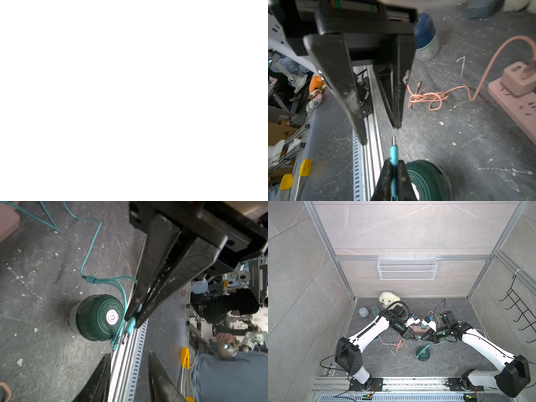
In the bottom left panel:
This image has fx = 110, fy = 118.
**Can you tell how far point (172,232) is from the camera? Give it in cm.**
Roughly 7.0 centimeters from the viewpoint.

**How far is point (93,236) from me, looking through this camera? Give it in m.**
The camera is 0.317 meters from point (93,236).

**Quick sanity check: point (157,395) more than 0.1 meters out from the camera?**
No

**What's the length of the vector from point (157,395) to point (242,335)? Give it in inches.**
The distance is about 40.4 inches.

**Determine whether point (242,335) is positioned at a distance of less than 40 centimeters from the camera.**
No

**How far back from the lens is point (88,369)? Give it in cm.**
Around 27.3 centimeters.

